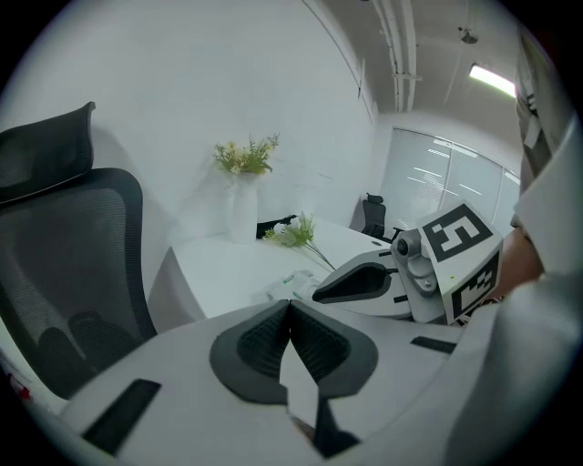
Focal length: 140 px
I'd like to know which is nearer the camera: pixel 224,217 or pixel 283,314.
Answer:
pixel 283,314
Please tell me the depth of pixel 372,115 as seen from the camera. Answer in centimetres.
Answer:
145.1 cm
am i right that pixel 206,146 is further from camera than pixel 297,148
Answer:
nope
I'd like to know which is nearer the camera: pixel 338,123 or pixel 284,267.
Answer:
pixel 284,267
Taking depth into account, what's the distance between pixel 338,123 and pixel 372,115? Answer in centimetres.
Answer:
134.5 cm
